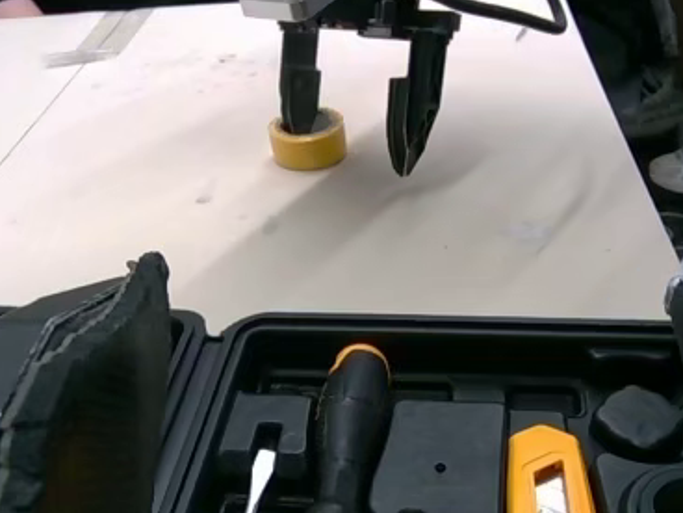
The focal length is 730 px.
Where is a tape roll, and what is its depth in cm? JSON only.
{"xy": [312, 151], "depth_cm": 42.0}
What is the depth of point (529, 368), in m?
0.268
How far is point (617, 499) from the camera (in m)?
0.217
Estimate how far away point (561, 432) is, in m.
0.240
